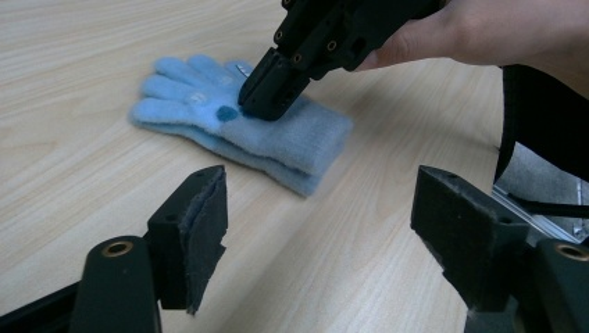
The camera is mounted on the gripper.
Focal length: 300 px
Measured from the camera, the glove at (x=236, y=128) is 176 millimeters away.
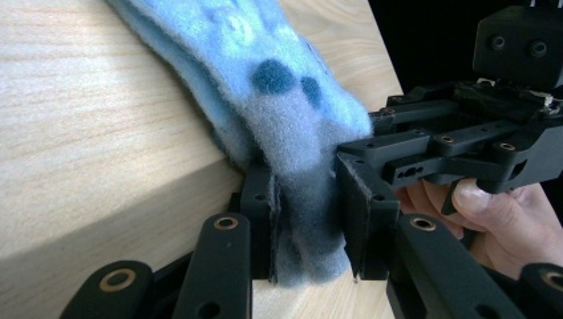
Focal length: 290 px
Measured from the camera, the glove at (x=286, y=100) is 98 millimeters away.
